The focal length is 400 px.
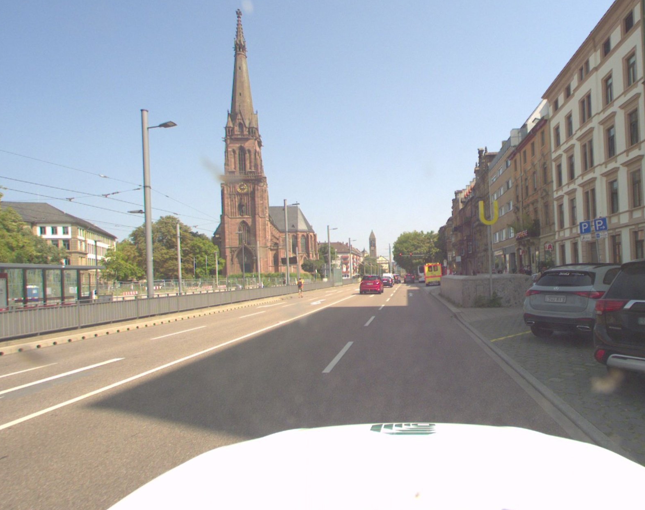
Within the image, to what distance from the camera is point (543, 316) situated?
747 cm

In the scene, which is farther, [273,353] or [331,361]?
[273,353]

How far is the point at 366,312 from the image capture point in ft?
54.4

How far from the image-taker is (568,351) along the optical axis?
6590 mm

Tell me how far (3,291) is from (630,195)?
3539 cm

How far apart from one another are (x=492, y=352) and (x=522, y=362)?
5.44ft

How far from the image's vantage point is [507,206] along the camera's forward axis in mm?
49084

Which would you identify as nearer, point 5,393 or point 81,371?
point 5,393

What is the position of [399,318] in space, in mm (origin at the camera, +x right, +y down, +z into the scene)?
(2841, 2237, 13912)

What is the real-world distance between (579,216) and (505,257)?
80.5 ft

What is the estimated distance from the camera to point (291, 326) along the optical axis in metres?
12.8

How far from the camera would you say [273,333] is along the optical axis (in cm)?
1119

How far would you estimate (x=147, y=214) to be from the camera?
62.8 ft

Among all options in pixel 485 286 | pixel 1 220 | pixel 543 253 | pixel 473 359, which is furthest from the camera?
pixel 1 220

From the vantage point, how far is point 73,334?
47.8 feet

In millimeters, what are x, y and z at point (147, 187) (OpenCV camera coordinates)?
(-7288, -2821, 19176)

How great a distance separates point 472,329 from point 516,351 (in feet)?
10.9

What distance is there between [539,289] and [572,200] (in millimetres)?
27309

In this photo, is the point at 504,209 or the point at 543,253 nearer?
the point at 543,253

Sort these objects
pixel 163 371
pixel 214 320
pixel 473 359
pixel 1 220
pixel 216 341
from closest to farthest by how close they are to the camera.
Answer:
pixel 473 359 < pixel 163 371 < pixel 216 341 < pixel 214 320 < pixel 1 220

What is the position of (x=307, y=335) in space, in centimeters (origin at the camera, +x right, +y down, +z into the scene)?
(-32, 211, 1078)

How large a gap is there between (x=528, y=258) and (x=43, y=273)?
135ft

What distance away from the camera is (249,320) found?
16420 millimetres
